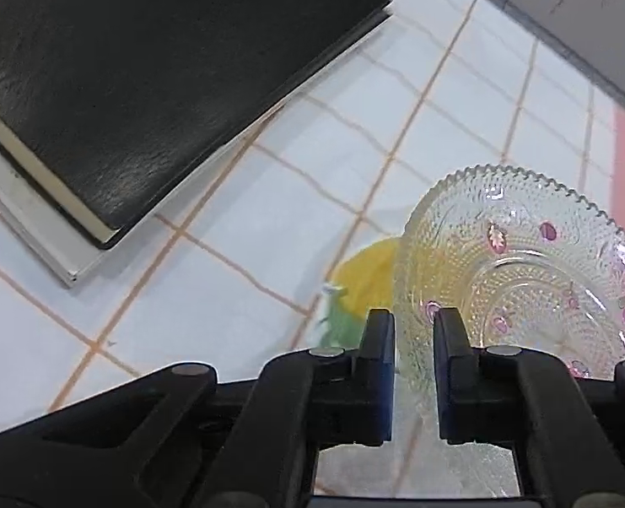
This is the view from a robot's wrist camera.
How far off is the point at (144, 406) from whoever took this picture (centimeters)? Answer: It's roughly 9.1 centimeters from the lens.
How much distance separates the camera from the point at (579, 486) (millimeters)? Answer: The camera is 63 millimeters from the point at (579, 486).
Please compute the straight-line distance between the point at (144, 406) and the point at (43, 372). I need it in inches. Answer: Estimated: 3.3 inches.
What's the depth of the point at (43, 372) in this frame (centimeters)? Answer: I'd say 15.8 centimeters.
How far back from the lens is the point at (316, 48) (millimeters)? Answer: It's 233 millimeters away.
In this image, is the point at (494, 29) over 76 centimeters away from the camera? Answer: No.
